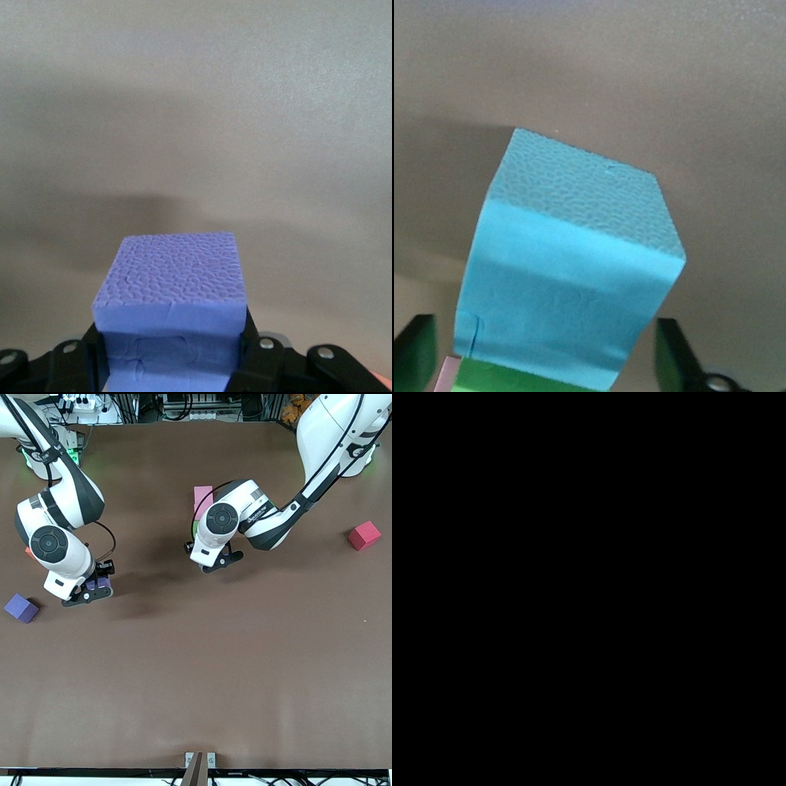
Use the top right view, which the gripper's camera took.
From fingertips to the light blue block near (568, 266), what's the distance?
6.7 centimeters
